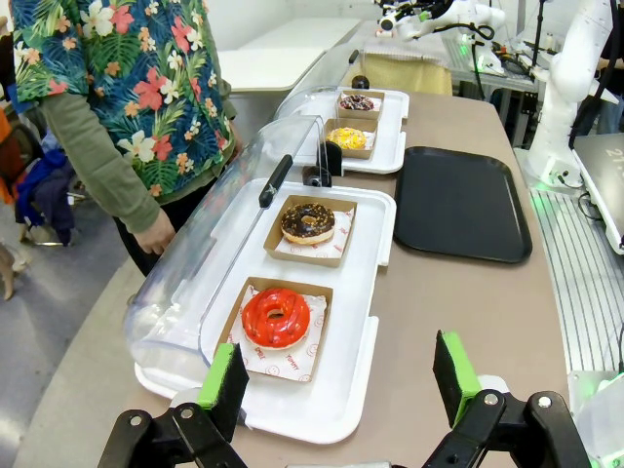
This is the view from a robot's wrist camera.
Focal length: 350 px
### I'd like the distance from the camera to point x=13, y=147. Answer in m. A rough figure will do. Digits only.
1.90

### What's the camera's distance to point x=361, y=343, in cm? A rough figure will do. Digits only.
43

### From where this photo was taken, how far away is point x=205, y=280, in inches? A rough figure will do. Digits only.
13

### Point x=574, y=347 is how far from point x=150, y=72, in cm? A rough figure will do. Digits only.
99

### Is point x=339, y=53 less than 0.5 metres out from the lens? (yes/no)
No.

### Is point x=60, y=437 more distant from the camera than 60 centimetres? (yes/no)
Yes.

